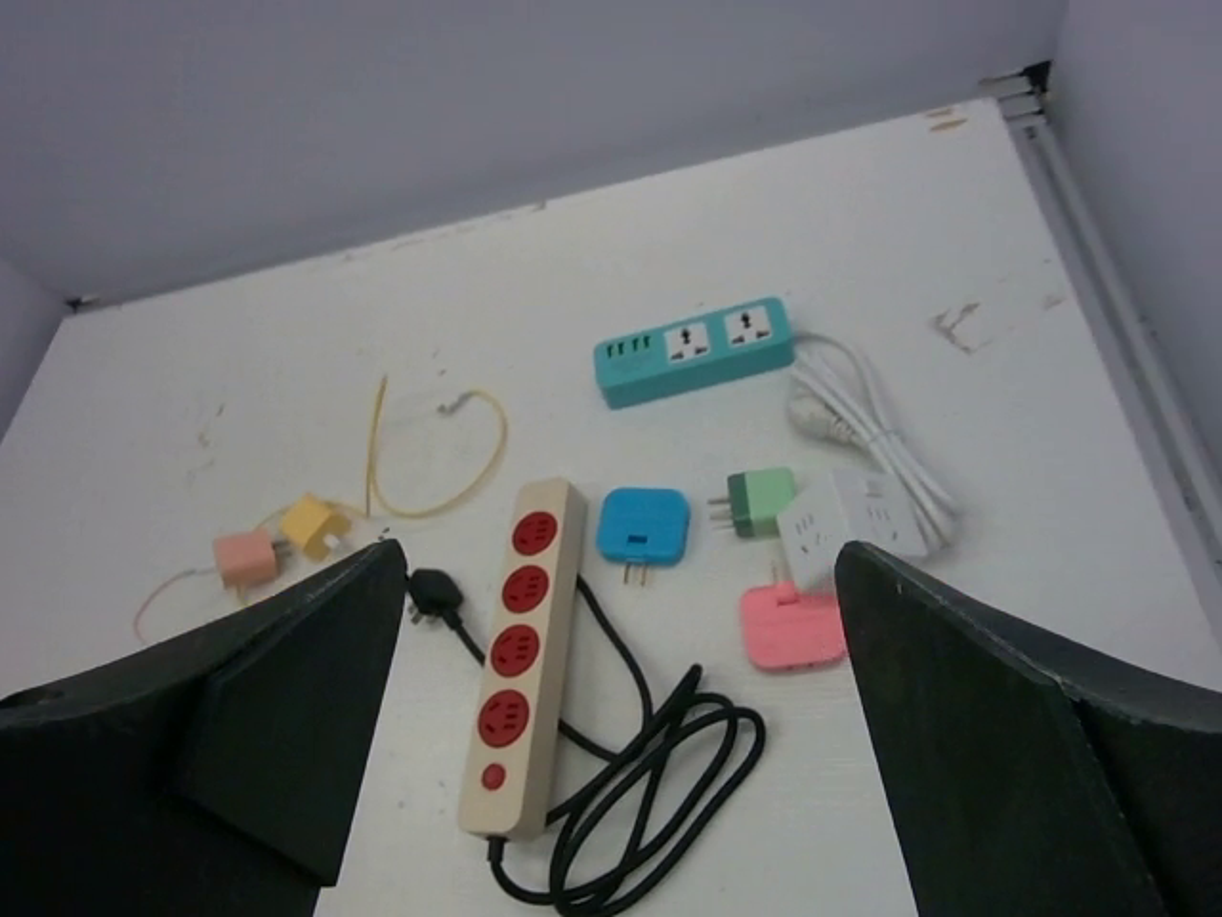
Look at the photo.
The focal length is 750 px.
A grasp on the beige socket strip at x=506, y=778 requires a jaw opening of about 5.0 centimetres.
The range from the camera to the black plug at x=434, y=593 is 55.2 centimetres.
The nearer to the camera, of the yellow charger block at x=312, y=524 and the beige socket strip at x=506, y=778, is the beige socket strip.
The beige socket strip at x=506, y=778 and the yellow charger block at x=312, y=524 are 29.1 centimetres apart.
